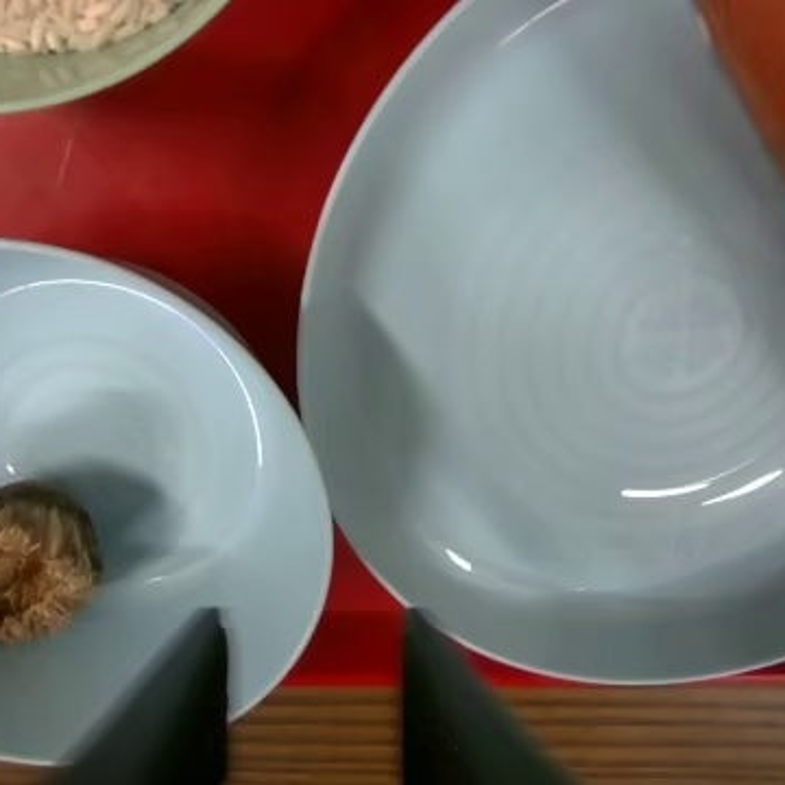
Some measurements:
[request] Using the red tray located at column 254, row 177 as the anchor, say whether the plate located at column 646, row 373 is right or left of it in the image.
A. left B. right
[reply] B. right
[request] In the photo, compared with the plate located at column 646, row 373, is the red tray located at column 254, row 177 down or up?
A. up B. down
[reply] A. up
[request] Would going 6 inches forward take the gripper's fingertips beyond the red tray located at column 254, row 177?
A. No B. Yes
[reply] B. Yes
